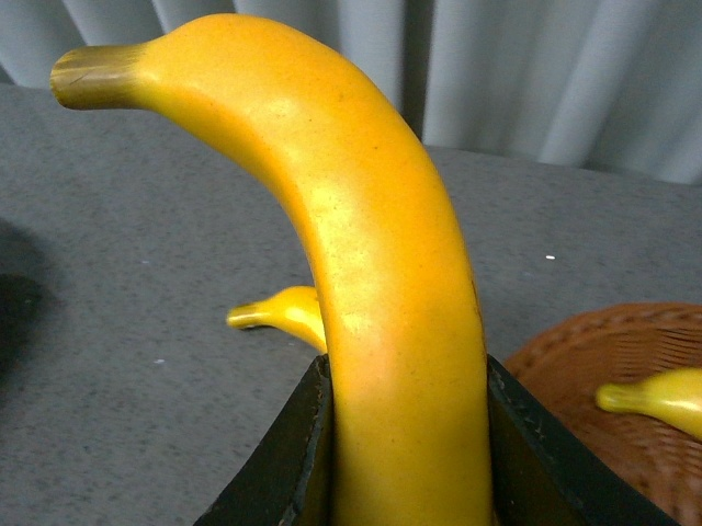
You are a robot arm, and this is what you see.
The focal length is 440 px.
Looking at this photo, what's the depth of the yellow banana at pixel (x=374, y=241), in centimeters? 8.1 cm.
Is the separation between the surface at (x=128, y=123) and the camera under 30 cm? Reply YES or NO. NO.
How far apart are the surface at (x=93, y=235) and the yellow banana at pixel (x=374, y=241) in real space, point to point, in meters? 0.382 m.
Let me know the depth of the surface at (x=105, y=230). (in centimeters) 38.6 cm.
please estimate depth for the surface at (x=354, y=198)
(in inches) 3.2 in.
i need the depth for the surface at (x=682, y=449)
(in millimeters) 241 mm.
